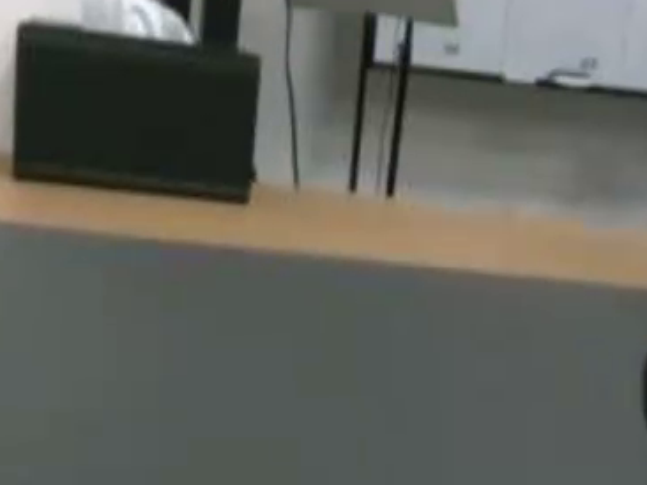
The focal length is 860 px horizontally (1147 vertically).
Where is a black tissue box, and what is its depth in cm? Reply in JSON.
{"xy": [117, 112], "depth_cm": 72.1}
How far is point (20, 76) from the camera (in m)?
0.703
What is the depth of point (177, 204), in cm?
73.1
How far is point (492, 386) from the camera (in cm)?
45.2
